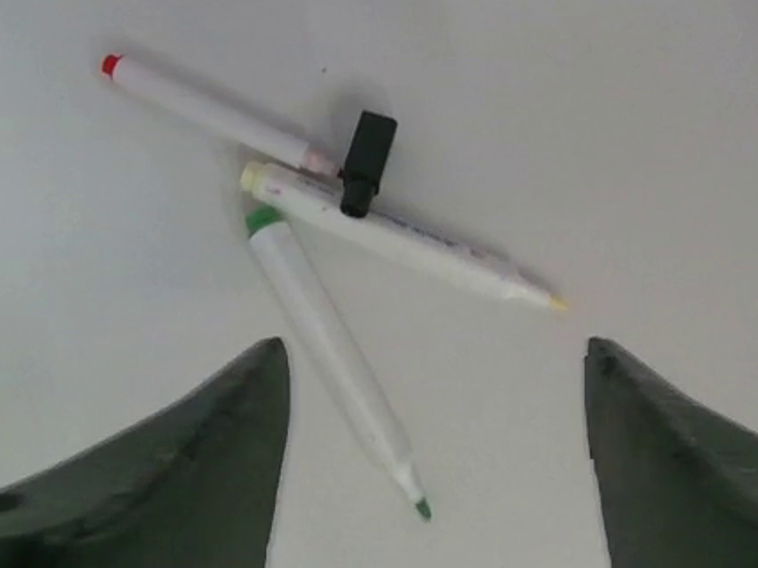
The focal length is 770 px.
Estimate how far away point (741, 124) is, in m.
0.26
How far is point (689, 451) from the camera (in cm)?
8.9
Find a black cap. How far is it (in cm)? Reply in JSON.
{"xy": [376, 125], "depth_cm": 24.1}
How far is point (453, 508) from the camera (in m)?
0.25
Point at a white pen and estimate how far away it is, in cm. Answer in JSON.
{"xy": [138, 79], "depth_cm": 24.5}
